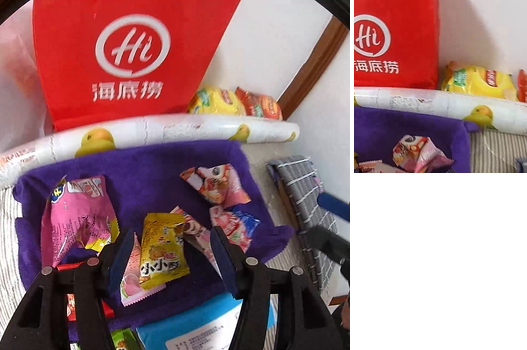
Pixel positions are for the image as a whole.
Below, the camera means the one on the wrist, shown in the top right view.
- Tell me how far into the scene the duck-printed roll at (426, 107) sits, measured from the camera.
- 28.4 centimeters
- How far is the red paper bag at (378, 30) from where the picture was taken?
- 25.6 centimeters
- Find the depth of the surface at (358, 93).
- 28.4 centimeters
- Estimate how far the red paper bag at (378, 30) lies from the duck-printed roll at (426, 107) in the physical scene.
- 15.1 centimeters
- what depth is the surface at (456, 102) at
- 28.4 centimeters
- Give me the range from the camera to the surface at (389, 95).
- 28.5 centimeters
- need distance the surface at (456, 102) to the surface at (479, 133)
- 8.4 centimeters
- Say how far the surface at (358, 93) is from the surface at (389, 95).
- 6.0 centimeters
